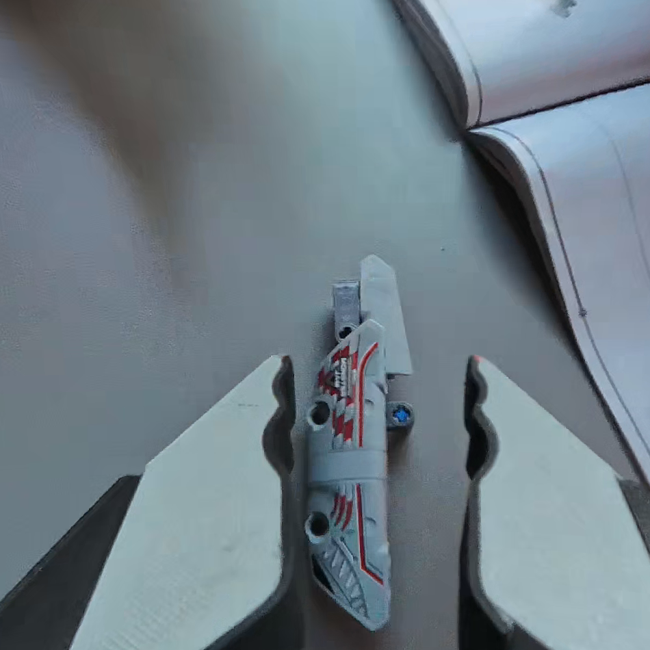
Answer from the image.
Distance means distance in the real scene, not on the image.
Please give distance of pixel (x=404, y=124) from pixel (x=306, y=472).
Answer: It comes to 0.133 meters.
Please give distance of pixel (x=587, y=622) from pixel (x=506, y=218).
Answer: It comes to 0.168 meters.
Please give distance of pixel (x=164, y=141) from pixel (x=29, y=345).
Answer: It comes to 0.079 meters.
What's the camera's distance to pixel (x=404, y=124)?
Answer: The depth is 0.216 meters.
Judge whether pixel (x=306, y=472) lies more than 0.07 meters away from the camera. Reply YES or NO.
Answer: YES
